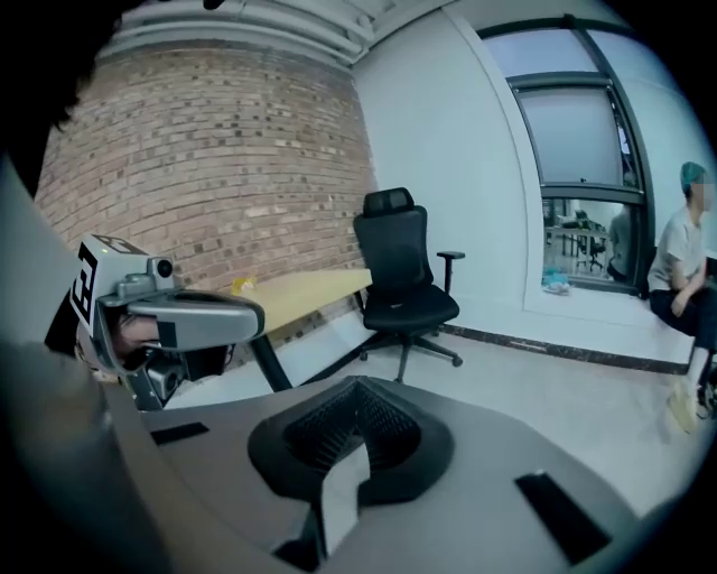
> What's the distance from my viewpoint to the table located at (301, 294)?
Approx. 32.9 cm.
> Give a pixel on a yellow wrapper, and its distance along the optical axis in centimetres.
(241, 287), 50.9 cm
